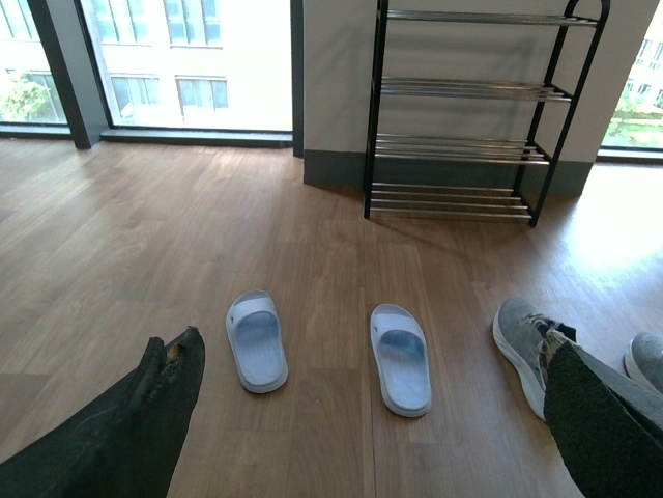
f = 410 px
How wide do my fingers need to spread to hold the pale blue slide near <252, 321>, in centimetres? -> 8.8cm.
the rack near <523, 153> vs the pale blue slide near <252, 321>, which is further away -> The rack.
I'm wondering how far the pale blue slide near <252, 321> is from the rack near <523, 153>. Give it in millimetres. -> 995mm.
